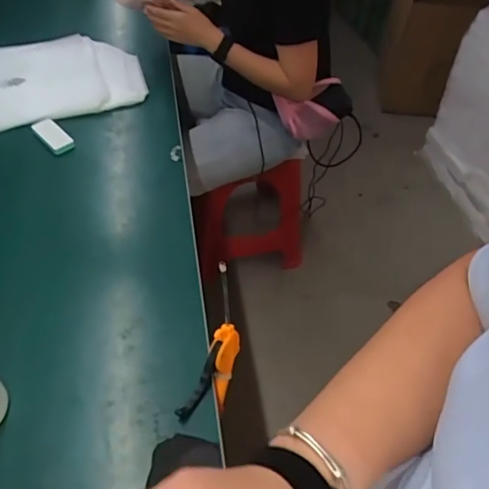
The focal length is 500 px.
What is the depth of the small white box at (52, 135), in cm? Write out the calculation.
Edge pixels: (38, 121), (68, 151)
Real size ≈ 8.2 cm
Size in pixels = √((68 - 38)² + (151 - 121)²) = 42 px
Depth = focal length × real size / size in pixels = 500 × 8.2 / 42 = 97.6 cm
